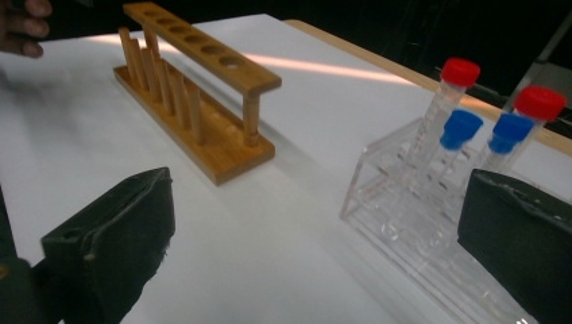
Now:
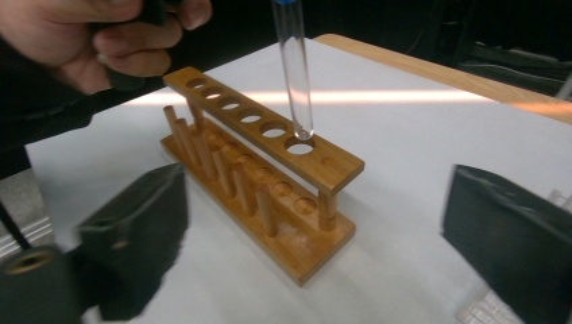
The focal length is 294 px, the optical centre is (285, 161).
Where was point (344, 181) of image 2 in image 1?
[261, 87]
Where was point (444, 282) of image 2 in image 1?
[338, 195]
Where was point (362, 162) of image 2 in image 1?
[279, 79]
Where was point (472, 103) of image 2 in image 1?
[399, 85]
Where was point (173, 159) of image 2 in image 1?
[123, 87]
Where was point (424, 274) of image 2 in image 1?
[323, 189]
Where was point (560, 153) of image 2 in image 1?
hidden
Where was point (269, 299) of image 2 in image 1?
[187, 191]
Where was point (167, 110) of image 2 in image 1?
[122, 31]
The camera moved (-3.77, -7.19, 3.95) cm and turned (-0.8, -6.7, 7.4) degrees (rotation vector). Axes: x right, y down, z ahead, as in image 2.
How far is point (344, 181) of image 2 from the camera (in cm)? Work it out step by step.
In image 1: (261, 87)
Lens distortion: small
Corrected for the turn = (261, 87) rotated by (0.8, 6.7, -7.4) degrees = (286, 84)
Disparity in y = 84 - 181 = -97 px
Pixels from centre = 84 - 161 = -77 px
Depth = (focal length * move down - pixels from centre * move ahead) / disparity = (294 * (-7.19) - (-77) * 3.95) / (-97) = (-2113.86 - (-304.15)) / (-97) = -1809.71 / (-97) = 18.7 cm
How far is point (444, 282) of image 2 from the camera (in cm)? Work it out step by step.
In image 1: (338, 195)
Lens distortion: small
Corrected for the turn = (338, 195) rotated by (0.8, 6.7, -7.4) degrees = (378, 182)
Disparity in y = 182 - 282 = -100 px
Pixels from centre = 182 - 161 = 21 px
Depth = (focal length * move down - pixels from centre * move ahead) / disparity = (294 * (-7.19) - 21 * 3.95) / (-100) = (-2113.86 - 82.95) / (-100) = -2196.81 / (-100) = 22.0 cm
